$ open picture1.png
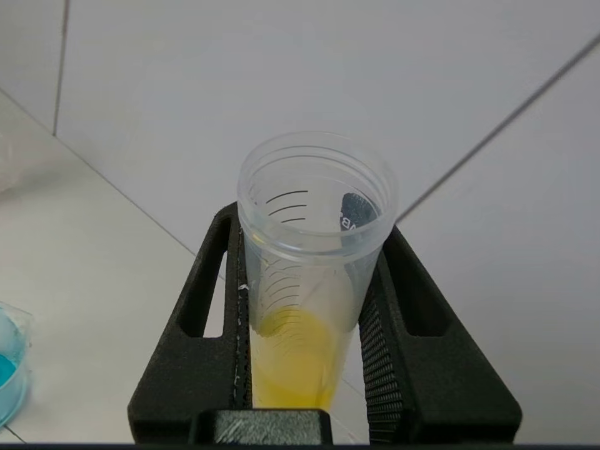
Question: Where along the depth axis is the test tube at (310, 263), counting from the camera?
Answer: ~8.6 cm

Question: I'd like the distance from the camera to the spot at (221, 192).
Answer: ~45.0 cm

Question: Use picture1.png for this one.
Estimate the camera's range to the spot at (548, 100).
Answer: ~28.1 cm

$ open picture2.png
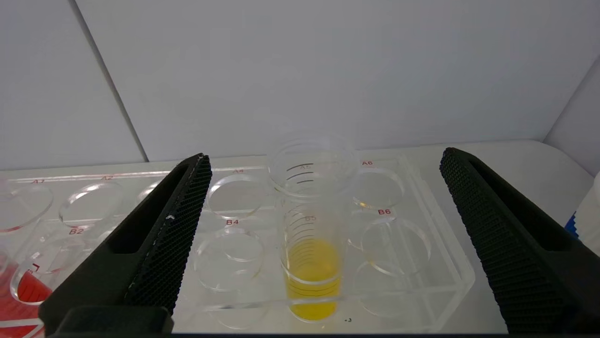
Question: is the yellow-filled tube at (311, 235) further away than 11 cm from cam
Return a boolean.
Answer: true

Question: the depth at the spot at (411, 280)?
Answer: ~18.7 cm

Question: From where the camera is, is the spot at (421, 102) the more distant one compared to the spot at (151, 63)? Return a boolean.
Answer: true

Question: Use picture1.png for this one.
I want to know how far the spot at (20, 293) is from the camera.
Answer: ~39.0 cm

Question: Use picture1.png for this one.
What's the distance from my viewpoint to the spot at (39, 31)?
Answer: ~44.7 cm

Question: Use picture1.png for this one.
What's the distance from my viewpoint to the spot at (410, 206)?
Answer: ~36.2 cm

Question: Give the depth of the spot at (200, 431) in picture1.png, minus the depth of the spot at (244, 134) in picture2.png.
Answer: -21.9 cm

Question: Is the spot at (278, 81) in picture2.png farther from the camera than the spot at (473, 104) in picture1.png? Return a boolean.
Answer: false

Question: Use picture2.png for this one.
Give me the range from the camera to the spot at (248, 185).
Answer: ~25.3 cm

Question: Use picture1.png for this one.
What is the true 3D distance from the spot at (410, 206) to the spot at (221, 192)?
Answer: ~20.3 cm

